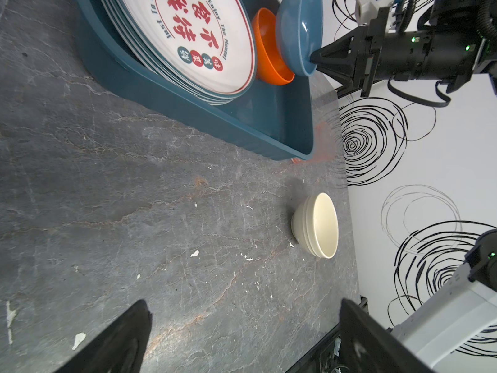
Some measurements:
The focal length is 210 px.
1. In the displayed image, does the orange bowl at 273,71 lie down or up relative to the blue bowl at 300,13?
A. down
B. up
A
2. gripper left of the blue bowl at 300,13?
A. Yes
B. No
A
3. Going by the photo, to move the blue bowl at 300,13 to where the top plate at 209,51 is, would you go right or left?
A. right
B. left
B
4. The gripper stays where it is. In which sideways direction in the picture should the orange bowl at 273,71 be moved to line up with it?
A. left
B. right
A
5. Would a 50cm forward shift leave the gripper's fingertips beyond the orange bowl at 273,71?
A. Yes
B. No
A
